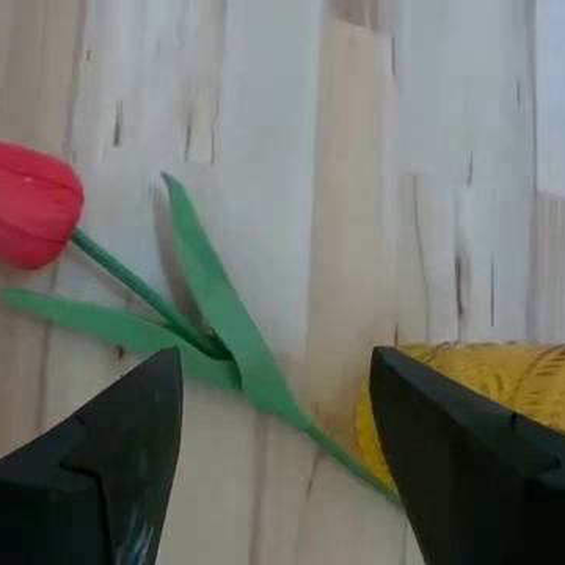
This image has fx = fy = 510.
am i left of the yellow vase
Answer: yes
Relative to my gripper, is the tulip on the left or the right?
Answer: left
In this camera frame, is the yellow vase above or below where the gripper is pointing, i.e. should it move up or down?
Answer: down
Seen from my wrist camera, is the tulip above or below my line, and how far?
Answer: 0.029 m up
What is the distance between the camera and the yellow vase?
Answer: 0.141 m
